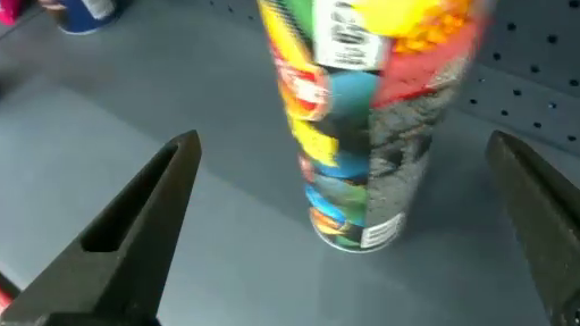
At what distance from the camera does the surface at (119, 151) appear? 305 millimetres.
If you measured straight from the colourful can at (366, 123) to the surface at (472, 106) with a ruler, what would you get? Around 199 millimetres, point to point.
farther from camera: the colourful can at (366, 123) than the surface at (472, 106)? No.
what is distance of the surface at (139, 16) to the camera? Estimated at 396 millimetres.
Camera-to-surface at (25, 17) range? Around 409 millimetres.
